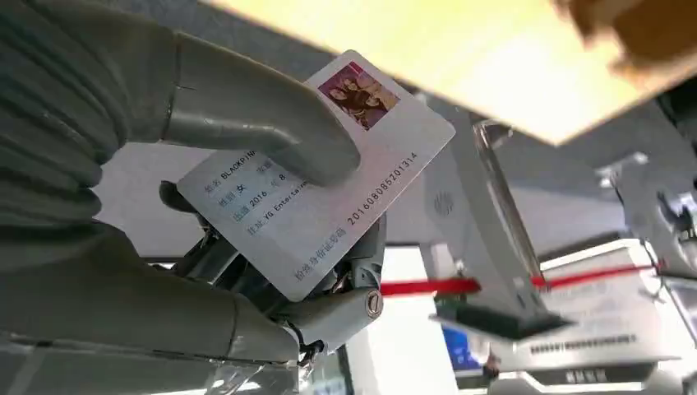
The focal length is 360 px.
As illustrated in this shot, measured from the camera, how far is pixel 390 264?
354.4 cm

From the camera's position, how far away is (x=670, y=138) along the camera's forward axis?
268.4 centimetres
